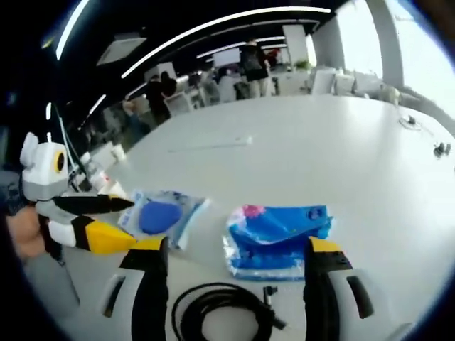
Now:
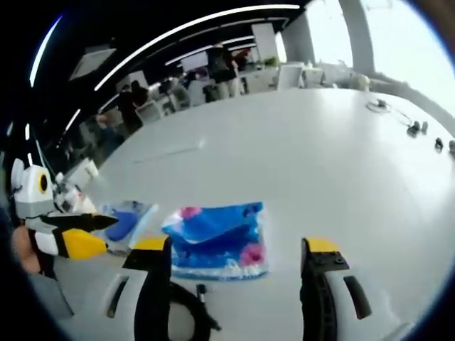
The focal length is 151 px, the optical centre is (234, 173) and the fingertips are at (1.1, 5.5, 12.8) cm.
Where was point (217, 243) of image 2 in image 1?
[285, 243]
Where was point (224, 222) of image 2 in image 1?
[291, 223]
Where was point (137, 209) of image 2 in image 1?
[181, 202]
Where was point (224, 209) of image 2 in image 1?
[287, 210]
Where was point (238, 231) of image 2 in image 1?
[310, 233]
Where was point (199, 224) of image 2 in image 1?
[266, 224]
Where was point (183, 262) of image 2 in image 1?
[246, 263]
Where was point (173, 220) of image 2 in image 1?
[237, 218]
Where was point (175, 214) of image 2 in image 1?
[237, 212]
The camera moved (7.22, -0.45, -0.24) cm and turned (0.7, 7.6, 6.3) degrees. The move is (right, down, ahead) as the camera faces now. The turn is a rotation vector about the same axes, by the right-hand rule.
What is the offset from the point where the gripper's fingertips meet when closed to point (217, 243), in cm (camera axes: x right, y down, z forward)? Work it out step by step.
Match in image 1: (285, 243)
Lens distortion: too large to triangulate
Depth: about 16.8 cm
Right of the camera: about -2.1 cm
Down from the camera: about 8.4 cm
Offset = (right, down, depth) - fingertips = (-2.1, 8.4, 16.8) - (1.1, 5.5, 12.8) = (-3.2, 2.9, 4.0) cm
Would the fingertips close on that exact spot? no
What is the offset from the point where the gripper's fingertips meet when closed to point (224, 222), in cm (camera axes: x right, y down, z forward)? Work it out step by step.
Match in image 1: (291, 223)
Lens distortion: too large to triangulate
Depth: about 20.0 cm
Right of the camera = (x - centre x) * depth / focal length = (224 - 234) * 20.0 / 151 = -1.3 cm
Down from the camera = (y - centre y) * depth / focal length = (222 - 173) * 20.0 / 151 = 6.5 cm
Offset = (right, down, depth) - fingertips = (-1.3, 6.5, 20.0) - (1.1, 5.5, 12.8) = (-2.4, 1.0, 7.2) cm
Would the fingertips close on that exact spot? no
